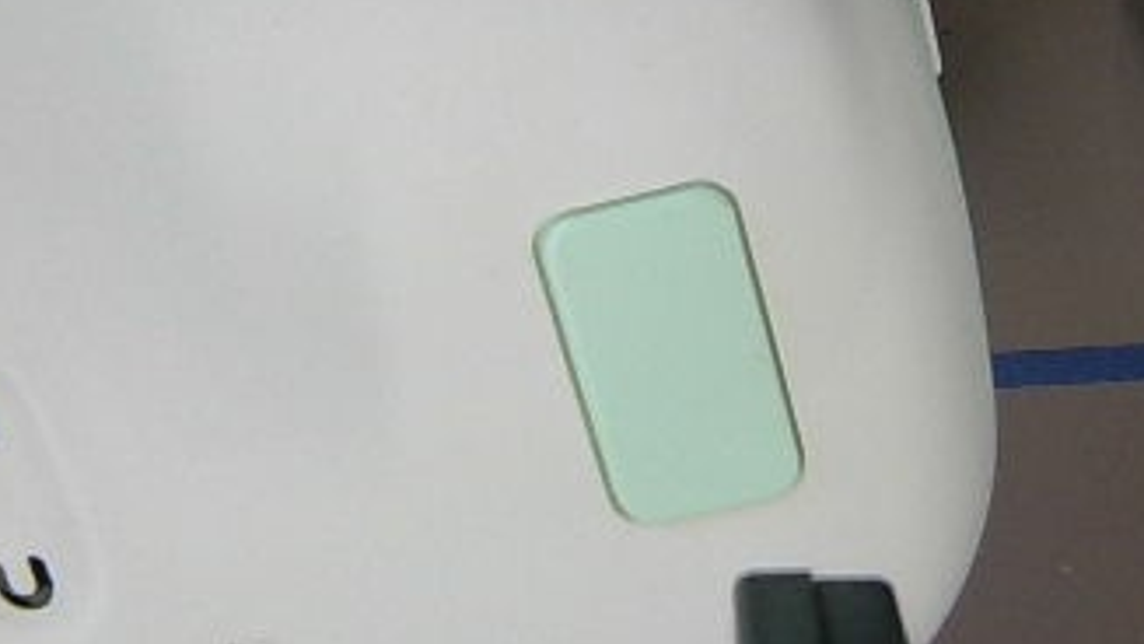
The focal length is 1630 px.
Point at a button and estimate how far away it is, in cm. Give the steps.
Location: (652, 274)
Opposite edges: (574, 381), (766, 329)
Size in pixels = √((766 - 574)² + (381 - 329)²) = 199 px
Real size ≈ 2.6 cm
Distance from the camera = focal length × real size / size in pixels = 1630 × 2.6 / 199 = 21.3 cm
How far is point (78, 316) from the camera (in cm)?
21.3
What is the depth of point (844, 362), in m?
0.215
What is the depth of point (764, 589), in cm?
15.4
